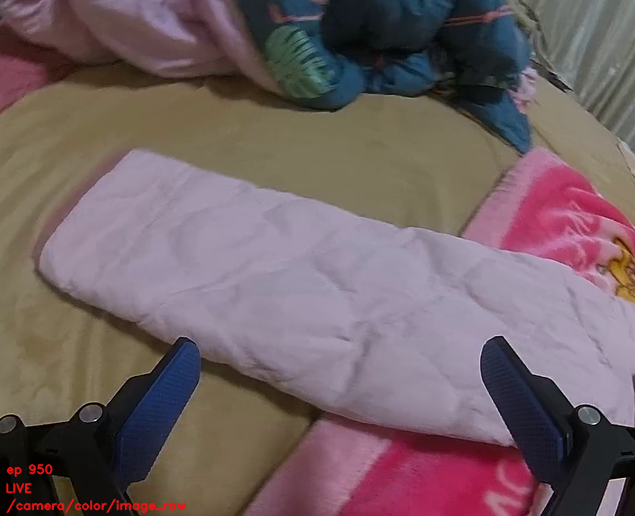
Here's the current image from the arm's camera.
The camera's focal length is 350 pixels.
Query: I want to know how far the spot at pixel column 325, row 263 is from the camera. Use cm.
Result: 24.6
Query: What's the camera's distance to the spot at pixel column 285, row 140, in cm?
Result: 39.0
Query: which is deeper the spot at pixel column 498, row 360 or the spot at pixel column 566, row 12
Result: spot at pixel column 566, row 12
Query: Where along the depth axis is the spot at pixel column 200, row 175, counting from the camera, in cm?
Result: 28.8
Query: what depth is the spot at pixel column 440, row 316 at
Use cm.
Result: 21.9
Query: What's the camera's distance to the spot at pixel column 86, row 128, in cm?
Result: 33.3
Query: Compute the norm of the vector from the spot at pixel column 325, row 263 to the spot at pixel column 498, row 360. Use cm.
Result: 16.2
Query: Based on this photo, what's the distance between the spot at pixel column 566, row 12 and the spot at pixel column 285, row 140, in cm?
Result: 260.3
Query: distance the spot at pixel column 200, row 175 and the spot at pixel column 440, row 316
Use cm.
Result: 22.8
